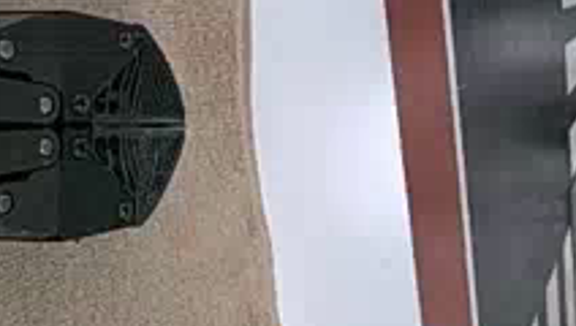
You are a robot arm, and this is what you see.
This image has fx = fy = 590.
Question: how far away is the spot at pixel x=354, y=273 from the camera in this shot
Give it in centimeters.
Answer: 40.3 cm

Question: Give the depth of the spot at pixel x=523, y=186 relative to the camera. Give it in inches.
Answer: 168.3 in

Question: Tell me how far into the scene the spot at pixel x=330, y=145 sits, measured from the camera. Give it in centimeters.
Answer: 37.1 cm

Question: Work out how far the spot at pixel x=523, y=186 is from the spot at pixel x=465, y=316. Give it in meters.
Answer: 1.427 m

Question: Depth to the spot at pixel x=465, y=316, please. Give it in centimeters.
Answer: 329.2 cm

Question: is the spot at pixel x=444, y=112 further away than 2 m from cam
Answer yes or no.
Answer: yes

